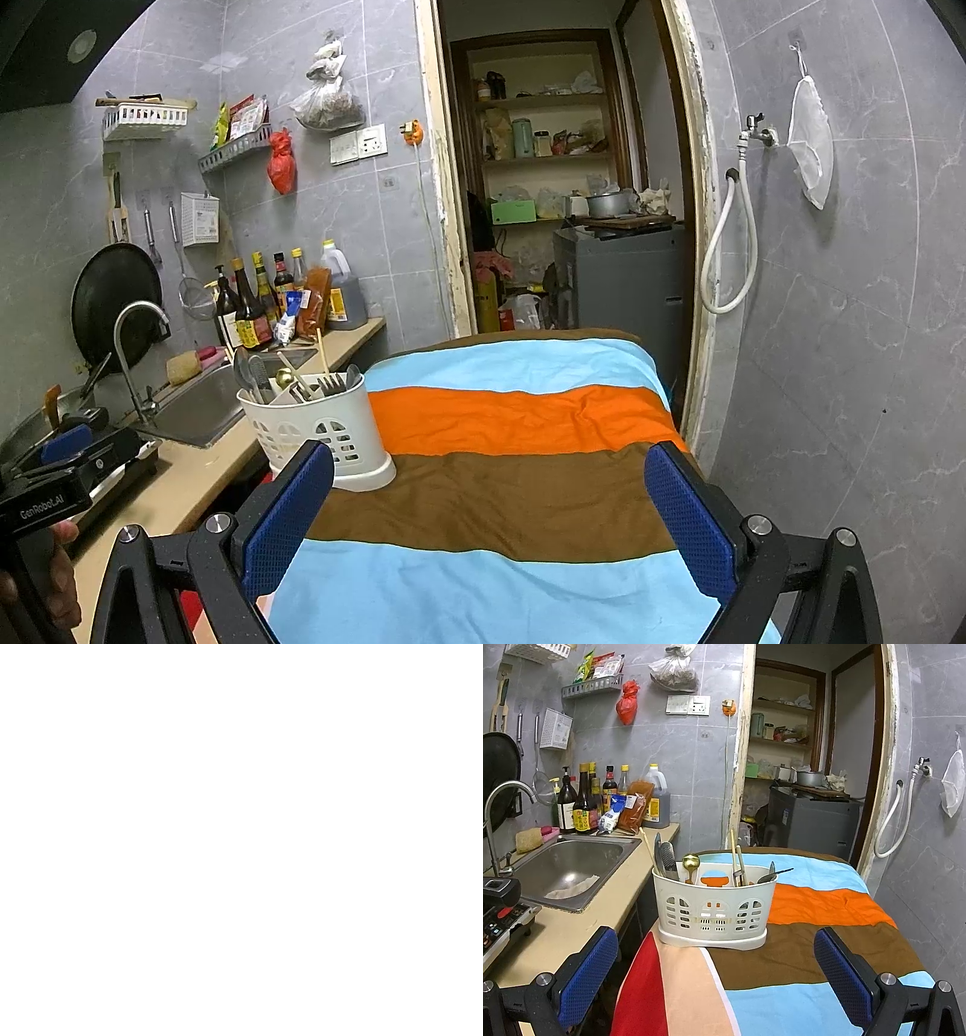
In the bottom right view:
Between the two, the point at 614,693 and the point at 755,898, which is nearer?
the point at 755,898

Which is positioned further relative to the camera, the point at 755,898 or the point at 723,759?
the point at 723,759

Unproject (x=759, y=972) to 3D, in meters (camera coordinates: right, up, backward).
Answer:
(0.054, -0.197, -0.312)

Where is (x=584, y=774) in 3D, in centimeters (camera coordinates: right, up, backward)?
(-49.8, 25.0, -72.9)

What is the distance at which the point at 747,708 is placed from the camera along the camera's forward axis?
85.2cm

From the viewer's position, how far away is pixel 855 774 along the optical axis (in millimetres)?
1466

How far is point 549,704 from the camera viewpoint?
0.625 metres

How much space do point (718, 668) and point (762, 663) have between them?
143.0cm

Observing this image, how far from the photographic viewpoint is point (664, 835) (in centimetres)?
84.4

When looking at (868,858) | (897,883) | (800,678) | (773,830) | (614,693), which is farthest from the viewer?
(800,678)

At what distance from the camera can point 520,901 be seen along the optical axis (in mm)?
360

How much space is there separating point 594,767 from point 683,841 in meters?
0.512

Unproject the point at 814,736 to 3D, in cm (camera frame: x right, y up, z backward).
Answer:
(85.4, 100.3, -200.0)

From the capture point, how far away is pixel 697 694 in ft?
2.678

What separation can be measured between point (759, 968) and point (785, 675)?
2.446 metres

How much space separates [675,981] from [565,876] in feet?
2.168

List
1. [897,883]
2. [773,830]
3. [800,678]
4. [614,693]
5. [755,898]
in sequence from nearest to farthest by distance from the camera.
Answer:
1. [755,898]
2. [614,693]
3. [897,883]
4. [773,830]
5. [800,678]

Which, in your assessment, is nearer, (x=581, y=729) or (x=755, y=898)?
(x=755, y=898)

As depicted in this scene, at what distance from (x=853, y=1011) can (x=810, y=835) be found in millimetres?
1426

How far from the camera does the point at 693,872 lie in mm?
379

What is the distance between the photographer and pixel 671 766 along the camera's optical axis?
91.8cm

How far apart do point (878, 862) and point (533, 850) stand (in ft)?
4.952

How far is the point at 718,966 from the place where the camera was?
1.048 feet
